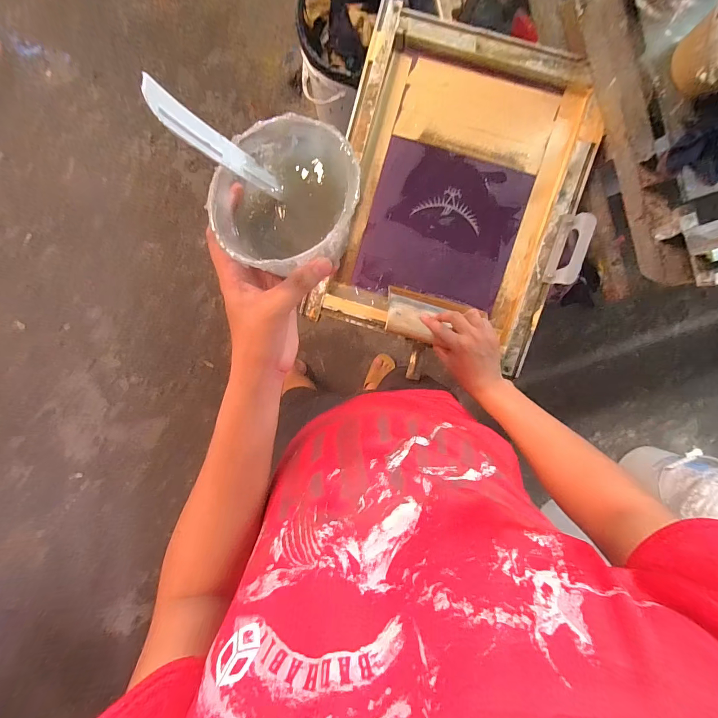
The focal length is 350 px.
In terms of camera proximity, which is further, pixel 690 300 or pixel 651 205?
pixel 690 300

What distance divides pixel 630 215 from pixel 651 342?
3.336 feet

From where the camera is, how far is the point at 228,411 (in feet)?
1.06

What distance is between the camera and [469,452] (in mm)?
347

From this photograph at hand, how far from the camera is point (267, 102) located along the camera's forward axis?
120.1cm

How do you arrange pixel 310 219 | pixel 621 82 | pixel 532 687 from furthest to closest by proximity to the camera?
pixel 621 82
pixel 310 219
pixel 532 687

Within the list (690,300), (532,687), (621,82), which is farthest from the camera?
(690,300)

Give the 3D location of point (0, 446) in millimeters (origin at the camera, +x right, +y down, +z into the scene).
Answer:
(-1280, 311, 1251)

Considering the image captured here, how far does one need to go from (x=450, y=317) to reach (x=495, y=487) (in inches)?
11.97

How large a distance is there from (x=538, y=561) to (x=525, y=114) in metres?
0.70

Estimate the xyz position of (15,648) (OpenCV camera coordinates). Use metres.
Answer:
(-1.358, 1.146, 1.384)

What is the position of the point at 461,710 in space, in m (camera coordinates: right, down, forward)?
(0.045, 0.154, 0.153)

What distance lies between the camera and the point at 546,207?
0.62m

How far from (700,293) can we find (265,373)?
5.564 ft

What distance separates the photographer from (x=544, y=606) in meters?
0.17

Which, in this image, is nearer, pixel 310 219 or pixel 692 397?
pixel 310 219

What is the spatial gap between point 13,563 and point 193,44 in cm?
195.5

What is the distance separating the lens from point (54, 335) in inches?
49.25

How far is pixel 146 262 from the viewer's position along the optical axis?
48.58 inches

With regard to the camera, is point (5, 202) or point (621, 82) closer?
point (621, 82)

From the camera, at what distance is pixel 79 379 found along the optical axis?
4.195ft

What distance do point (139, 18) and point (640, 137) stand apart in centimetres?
150.5

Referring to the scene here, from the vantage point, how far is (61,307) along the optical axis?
1.25 metres
